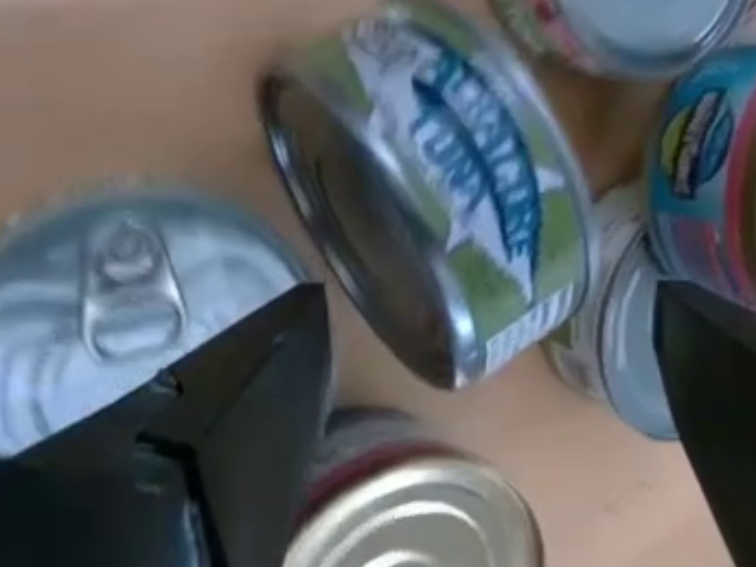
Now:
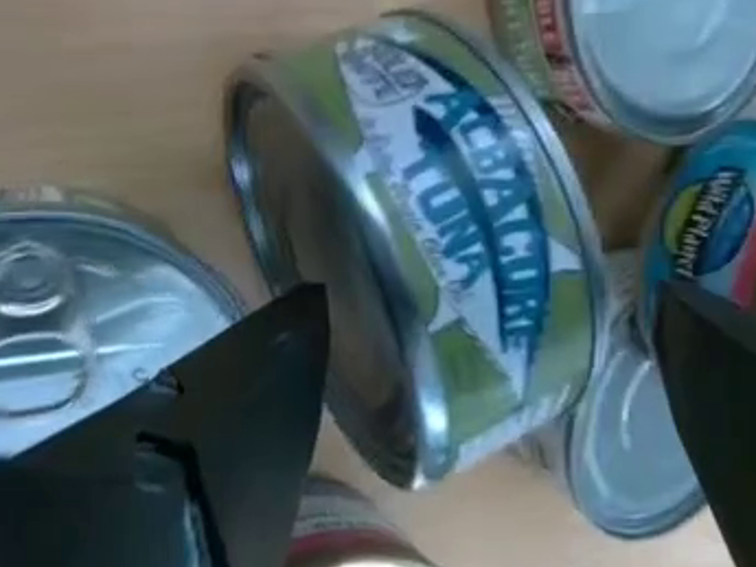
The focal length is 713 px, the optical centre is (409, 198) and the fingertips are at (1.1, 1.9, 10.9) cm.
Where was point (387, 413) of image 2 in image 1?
[427, 327]
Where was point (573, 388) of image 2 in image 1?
[576, 286]
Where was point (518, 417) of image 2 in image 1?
[532, 314]
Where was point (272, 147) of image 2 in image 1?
[301, 123]
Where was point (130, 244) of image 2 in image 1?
[199, 214]
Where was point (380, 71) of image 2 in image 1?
[380, 49]
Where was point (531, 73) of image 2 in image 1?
[526, 30]
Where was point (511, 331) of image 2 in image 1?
[513, 244]
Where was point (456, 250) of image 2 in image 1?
[459, 183]
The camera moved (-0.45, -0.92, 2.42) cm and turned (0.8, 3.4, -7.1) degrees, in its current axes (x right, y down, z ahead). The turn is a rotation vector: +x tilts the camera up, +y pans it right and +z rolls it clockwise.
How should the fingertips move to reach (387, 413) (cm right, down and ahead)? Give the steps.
In image 1: (427, 327)
Lens distortion: small
Corrected for the turn = (427, 327) rotated by (-0.8, -3.4, 7.1) degrees = (368, 336)
Disparity in y = 336 − 413 = -77 px
Pixels from centre = 336 − 198 = 138 px
Depth = (focal length × move down − pixels from centre × move ahead) / disparity = (713 × (-0.92) − 138 × 2.42) / (-77) = (-655.96 − 333.96) / (-77) = -989.92 / (-77) = 12.9 cm
Right of the camera = (x − centre x) × depth / focal length = (387 − 409) × 12.9 / 713 = -0.4 cm
Down from the camera = (y − centre y) × depth / focal length = (413 − 198) × 12.9 / 713 = 3.9 cm
Offset = (right, down, depth) − fingertips = (-0.4, 3.9, 12.9) − (1.1, 1.9, 10.9) = (-1.5, 2.0, 2.0) cm
Would the fingertips close on that exact spot? no
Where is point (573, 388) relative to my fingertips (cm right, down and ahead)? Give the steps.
In image 1: (576, 286)
Lens distortion: small
Corrected for the turn = (576, 286) rotated by (-0.8, -3.4, 7.1) degrees = (520, 312)
Disparity in y = 312 − 388 = -76 px
Pixels from centre = 312 − 198 = 114 px
Depth = (focal length × move down − pixels from centre × move ahead) / disparity = (713 × (-0.92) − 114 × 2.42) / (-76) = (-655.96 − 275.88) / (-76) = -931.84 / (-76) = 12.3 cm
Right of the camera = (x − centre x) × depth / focal length = (573 − 409) × 12.3 / 713 = 2.8 cm
Down from the camera = (y − centre y) × depth / focal length = (388 − 198) × 12.3 / 713 = 3.3 cm
Offset = (right, down, depth) − fingertips = (2.8, 3.3, 12.3) − (1.1, 1.9, 10.9) = (1.7, 1.4, 1.4) cm
Would the fingertips close on that exact spot? no
